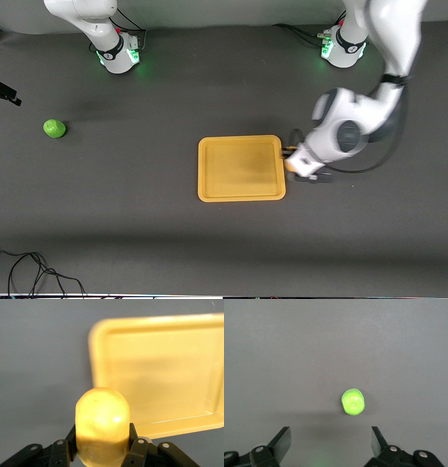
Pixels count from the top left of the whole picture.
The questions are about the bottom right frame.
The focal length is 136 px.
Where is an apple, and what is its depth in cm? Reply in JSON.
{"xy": [353, 401], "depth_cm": 36.3}
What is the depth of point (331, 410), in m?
0.44
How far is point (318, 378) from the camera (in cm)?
42.7
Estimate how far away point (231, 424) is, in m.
0.47
